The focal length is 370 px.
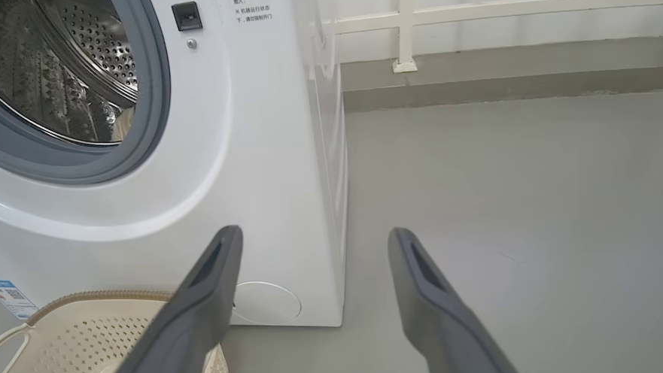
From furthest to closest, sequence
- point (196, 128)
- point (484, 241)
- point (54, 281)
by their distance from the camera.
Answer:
1. point (484, 241)
2. point (54, 281)
3. point (196, 128)

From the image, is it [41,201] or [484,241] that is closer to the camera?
[41,201]

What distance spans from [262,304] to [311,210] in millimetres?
195

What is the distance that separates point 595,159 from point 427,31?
1.909 feet

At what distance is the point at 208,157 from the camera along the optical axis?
1.227 ft

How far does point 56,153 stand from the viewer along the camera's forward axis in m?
0.428

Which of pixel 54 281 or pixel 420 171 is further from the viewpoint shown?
pixel 420 171

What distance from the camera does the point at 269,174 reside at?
36.8 cm

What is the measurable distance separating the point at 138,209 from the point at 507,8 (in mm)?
1023

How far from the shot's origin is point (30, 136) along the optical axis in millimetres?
435

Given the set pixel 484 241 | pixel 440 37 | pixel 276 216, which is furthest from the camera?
pixel 440 37

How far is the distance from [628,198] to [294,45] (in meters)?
0.698

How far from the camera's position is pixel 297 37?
288mm

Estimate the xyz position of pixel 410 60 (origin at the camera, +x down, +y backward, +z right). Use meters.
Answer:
(-0.362, -1.069, 0.228)

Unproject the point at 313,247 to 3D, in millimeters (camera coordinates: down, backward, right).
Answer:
(71, -432, -21)

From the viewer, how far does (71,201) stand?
42.8cm

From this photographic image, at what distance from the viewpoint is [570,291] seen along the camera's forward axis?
559 mm

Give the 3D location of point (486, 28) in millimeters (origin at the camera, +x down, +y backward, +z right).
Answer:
(-462, -1094, 455)

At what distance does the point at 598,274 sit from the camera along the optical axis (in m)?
0.574

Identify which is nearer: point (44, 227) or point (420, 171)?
point (44, 227)

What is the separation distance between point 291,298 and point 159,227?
19.6 cm

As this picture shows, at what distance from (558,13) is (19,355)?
1.401m

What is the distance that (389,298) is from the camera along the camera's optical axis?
1.898 ft
